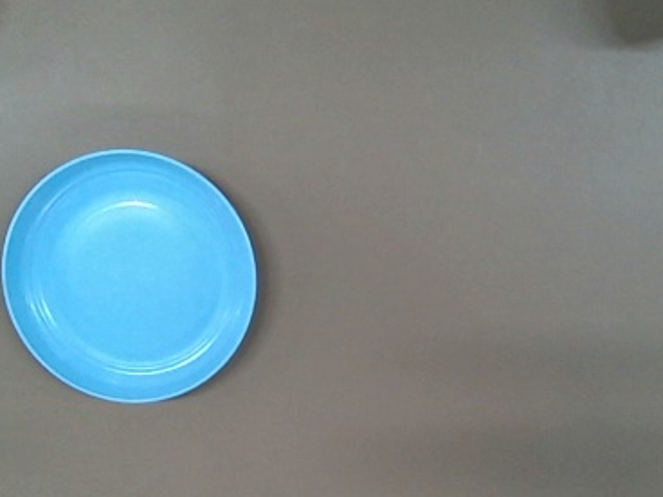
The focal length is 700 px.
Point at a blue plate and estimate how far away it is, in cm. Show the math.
Location: (128, 258)
Edge pixels: (2, 276), (254, 276)
Size in pixels = 254 − 2 = 252 px
Real size ≈ 19.6 cm
Distance = focal length × real size / size in pixels = 700 × 19.6 / 252 = 54.4 cm
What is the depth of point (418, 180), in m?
0.544
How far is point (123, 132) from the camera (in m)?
0.540
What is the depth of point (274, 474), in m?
0.593
